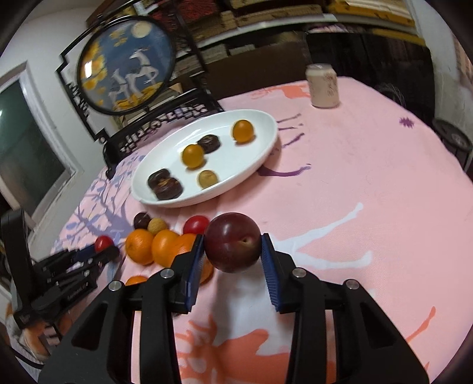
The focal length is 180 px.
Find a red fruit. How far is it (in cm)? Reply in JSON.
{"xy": [232, 236], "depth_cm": 10.7}
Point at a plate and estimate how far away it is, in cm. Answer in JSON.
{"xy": [233, 162], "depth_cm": 26.4}
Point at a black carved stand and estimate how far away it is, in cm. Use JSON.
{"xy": [197, 102], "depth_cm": 46.8}
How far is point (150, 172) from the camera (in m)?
0.315
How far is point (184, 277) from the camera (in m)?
0.073
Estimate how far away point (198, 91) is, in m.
0.446
